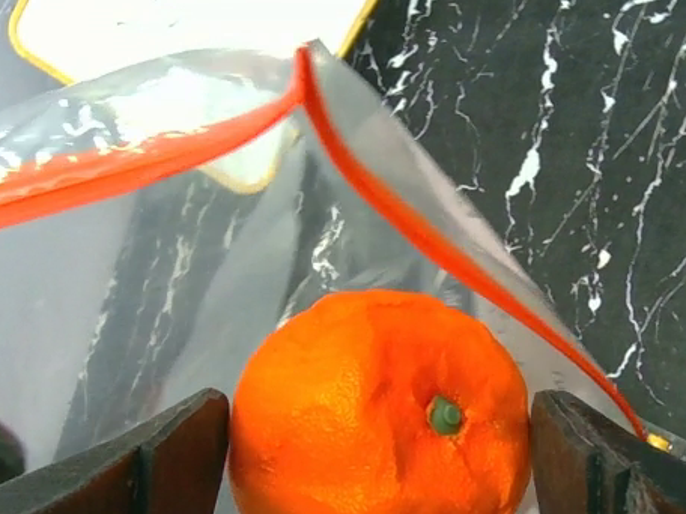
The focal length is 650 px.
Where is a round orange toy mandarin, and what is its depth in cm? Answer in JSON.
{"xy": [378, 435], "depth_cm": 12.2}
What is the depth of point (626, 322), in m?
0.298
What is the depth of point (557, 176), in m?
0.336
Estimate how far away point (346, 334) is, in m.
0.131
